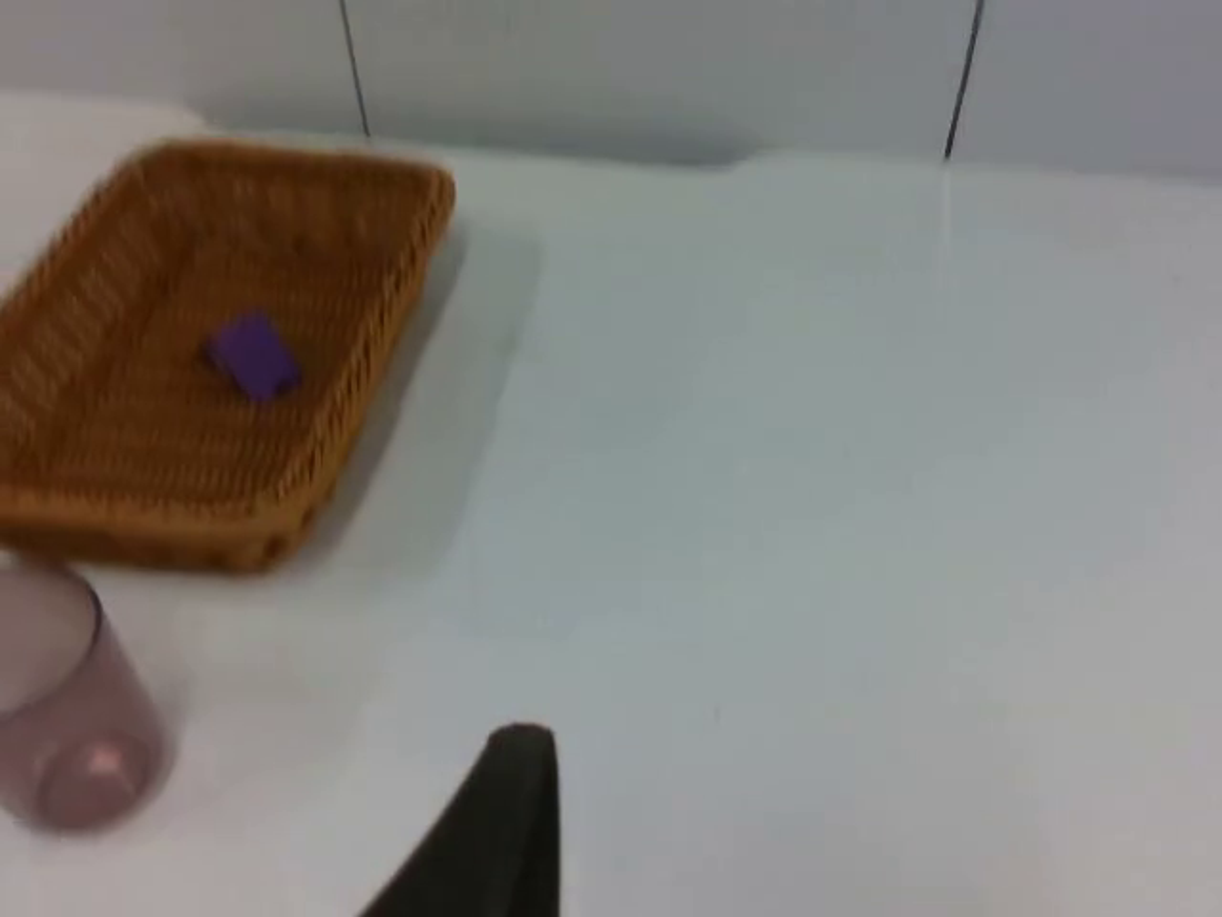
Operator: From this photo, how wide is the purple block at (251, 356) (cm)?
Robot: I'd estimate 3.5 cm.
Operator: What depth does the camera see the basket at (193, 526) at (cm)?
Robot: Somewhere near 50.0 cm.
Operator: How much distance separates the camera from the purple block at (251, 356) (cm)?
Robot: Its depth is about 61.6 cm.
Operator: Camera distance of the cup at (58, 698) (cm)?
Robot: It's about 40.5 cm away.
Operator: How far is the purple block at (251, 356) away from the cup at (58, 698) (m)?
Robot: Estimated: 0.254 m.
